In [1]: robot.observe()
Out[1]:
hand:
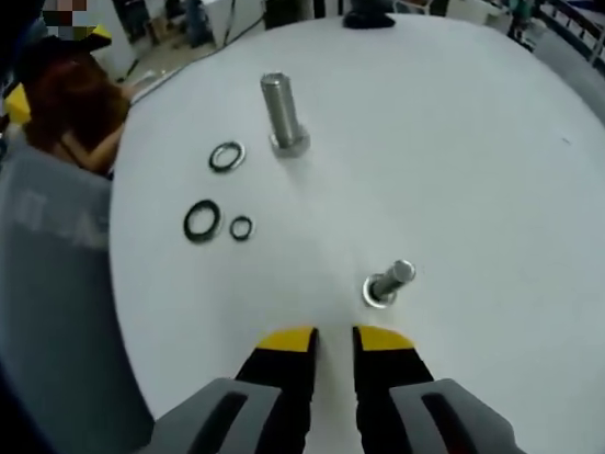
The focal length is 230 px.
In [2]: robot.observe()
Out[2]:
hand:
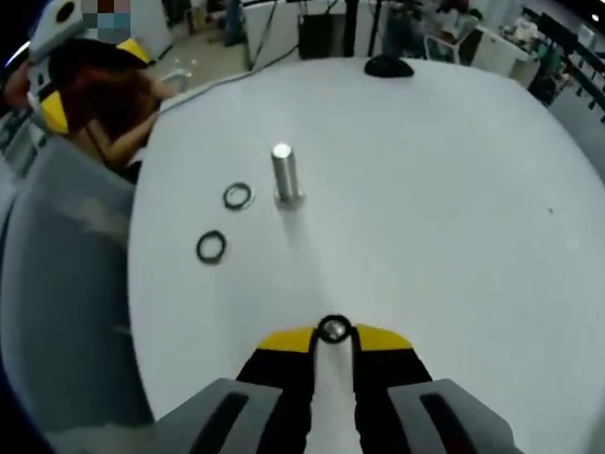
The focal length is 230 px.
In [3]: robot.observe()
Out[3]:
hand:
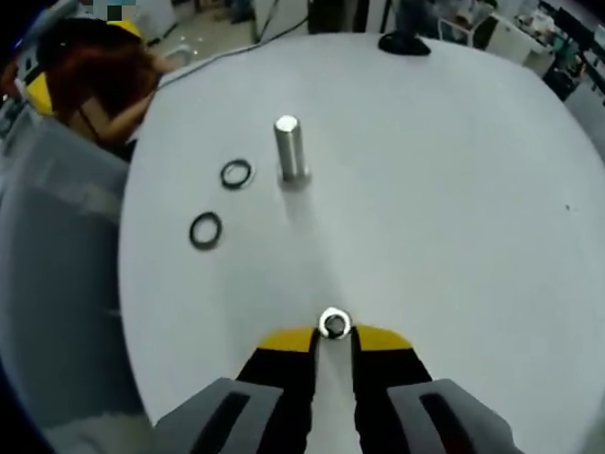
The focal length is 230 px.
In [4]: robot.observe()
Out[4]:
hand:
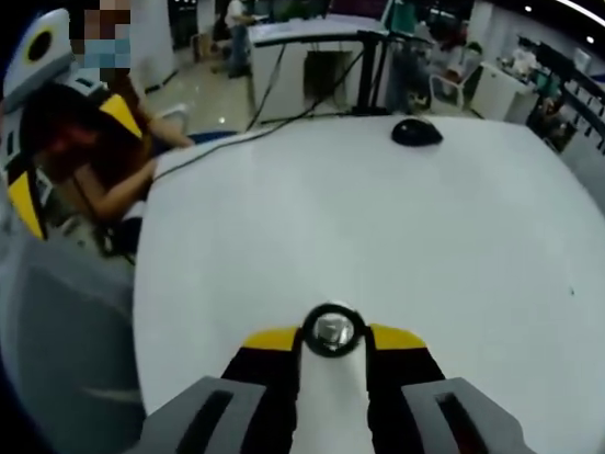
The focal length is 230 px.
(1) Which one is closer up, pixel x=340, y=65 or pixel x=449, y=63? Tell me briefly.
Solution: Looks like pixel x=449, y=63.
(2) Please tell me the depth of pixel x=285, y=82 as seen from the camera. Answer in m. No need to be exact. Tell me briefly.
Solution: About 1.63 metres.
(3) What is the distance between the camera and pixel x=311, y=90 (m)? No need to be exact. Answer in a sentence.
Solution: Its depth is about 1.83 metres.
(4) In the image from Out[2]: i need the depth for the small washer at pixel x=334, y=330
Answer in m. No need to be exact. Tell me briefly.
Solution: Close to 0.13 metres.
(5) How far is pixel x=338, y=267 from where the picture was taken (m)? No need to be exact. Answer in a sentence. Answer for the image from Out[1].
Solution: It's roughly 0.14 metres from the lens.
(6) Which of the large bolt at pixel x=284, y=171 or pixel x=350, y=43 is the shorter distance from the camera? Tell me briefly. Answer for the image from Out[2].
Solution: The large bolt at pixel x=284, y=171, I think.
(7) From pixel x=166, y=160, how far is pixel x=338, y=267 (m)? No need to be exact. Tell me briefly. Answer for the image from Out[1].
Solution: Looks like 0.20 metres.
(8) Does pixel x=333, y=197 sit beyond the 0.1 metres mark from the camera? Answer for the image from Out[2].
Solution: yes
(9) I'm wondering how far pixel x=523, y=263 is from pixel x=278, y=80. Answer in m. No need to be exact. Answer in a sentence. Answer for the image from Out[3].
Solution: It comes to 0.38 metres.
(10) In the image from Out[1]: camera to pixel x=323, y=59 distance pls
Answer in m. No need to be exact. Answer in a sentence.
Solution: That's 0.25 metres.
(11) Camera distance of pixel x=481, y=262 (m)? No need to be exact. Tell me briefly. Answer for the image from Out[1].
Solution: Looks like 0.12 metres.
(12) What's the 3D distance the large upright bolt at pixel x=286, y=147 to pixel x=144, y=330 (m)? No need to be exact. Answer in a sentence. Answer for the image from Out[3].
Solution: That's roughly 0.21 metres.
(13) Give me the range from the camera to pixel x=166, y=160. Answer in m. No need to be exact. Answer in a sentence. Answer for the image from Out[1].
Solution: It's about 0.21 metres away.
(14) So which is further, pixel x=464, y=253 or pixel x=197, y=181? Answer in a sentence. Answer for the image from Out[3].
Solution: Pixel x=197, y=181 is the more distant one.
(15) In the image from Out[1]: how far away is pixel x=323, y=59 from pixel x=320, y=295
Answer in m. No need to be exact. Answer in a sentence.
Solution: It's about 0.29 metres.
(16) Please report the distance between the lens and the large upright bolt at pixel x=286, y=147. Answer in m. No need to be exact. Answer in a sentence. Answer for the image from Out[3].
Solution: The depth is 0.16 metres.
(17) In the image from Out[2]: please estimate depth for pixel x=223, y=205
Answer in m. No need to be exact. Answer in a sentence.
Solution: The depth is 0.24 metres.
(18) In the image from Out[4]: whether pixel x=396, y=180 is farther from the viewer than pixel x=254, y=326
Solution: yes
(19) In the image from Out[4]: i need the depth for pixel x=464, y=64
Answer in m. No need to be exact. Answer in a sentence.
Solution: It's 1.14 metres away.
